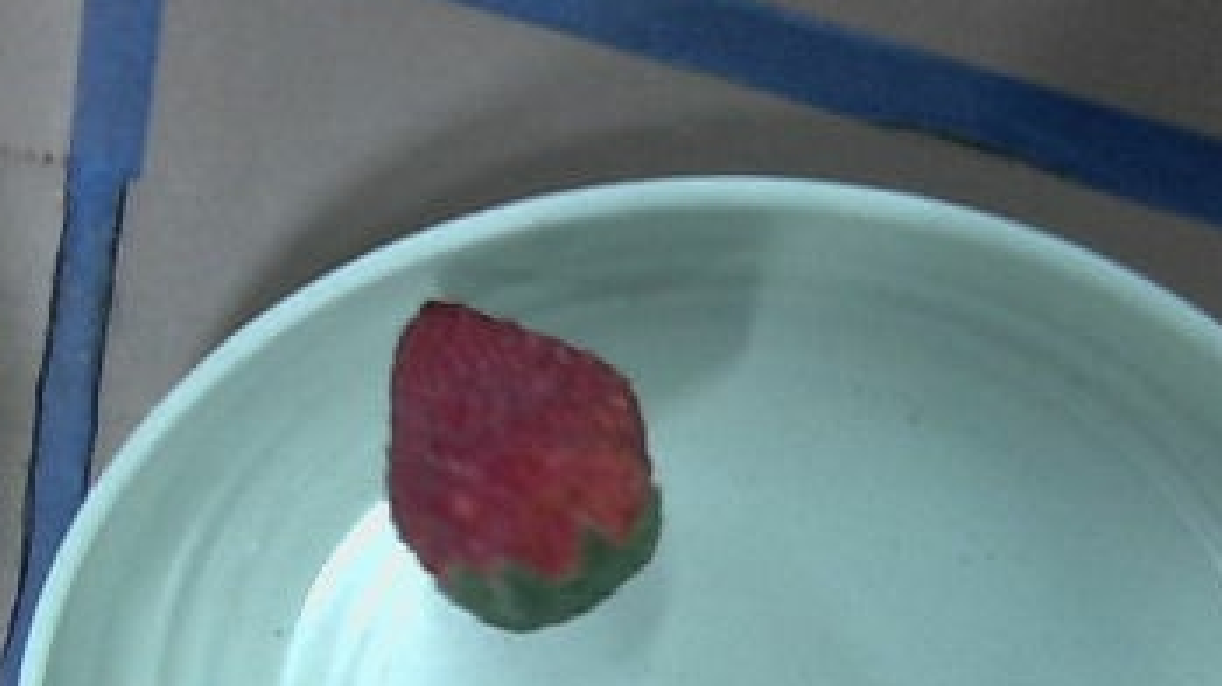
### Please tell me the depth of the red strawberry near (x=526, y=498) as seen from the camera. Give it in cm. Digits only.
18.9

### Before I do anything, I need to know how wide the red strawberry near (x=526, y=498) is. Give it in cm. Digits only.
3.1

